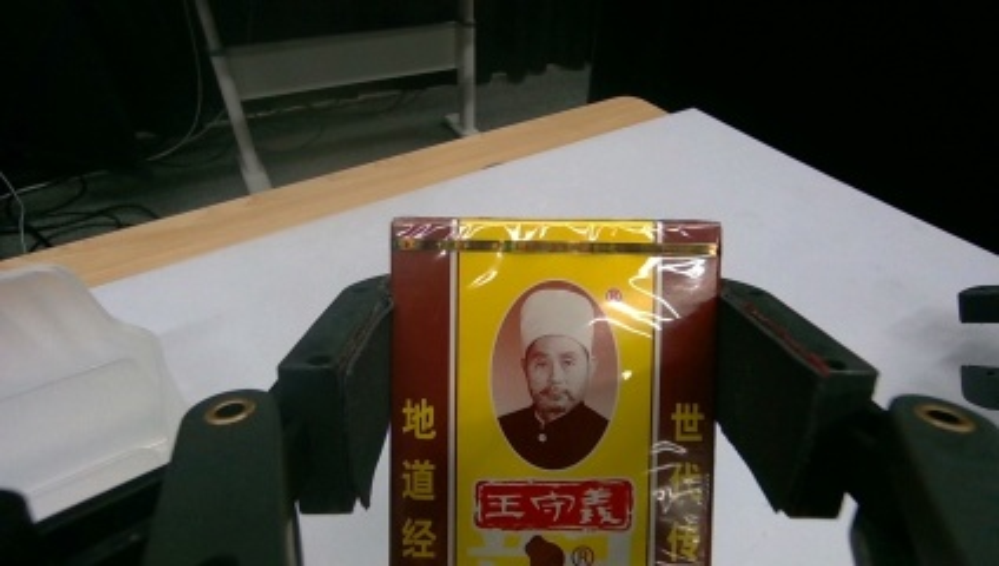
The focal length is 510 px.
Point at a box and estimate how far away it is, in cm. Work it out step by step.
Position in the image: (552, 437)
Edge pixels: (393, 390), (713, 394)
Size in pixels = √((713 - 393)² + (394 - 390)²) = 320 px
Real size ≈ 5.2 cm
Distance = focal length · real size / size in pixels = 510 · 5.2 / 320 = 8.3 cm
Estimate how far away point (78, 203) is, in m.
1.408
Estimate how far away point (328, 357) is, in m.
0.066
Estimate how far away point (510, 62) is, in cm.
214.1
